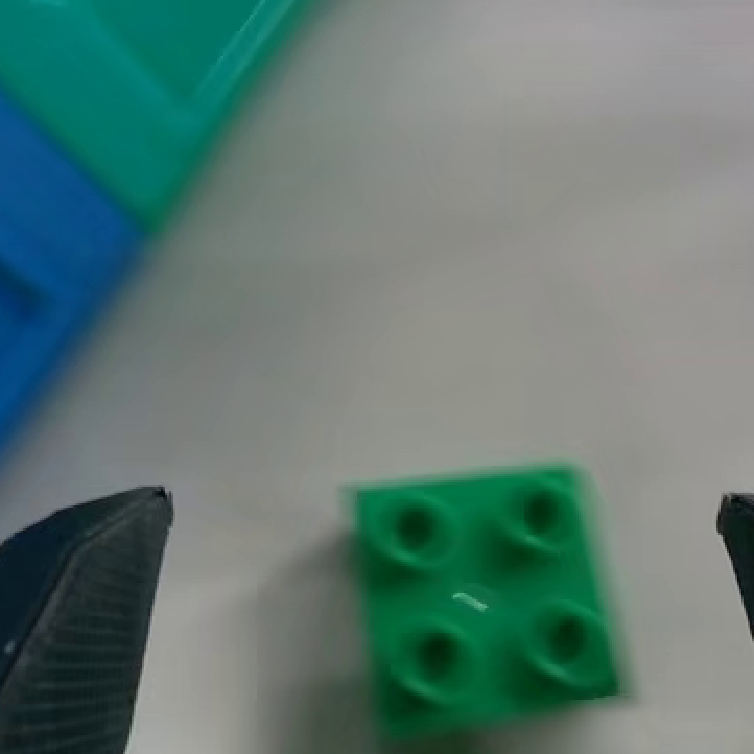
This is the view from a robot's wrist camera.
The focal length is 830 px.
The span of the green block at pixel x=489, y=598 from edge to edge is 1.2 in.
